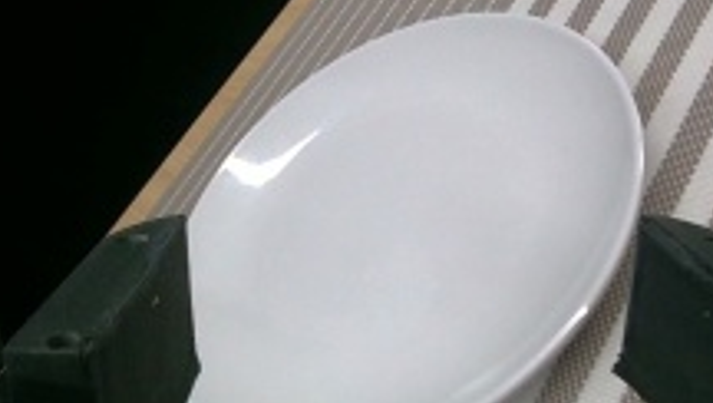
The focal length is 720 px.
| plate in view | Yes |
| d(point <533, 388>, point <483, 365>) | 0.018 m |
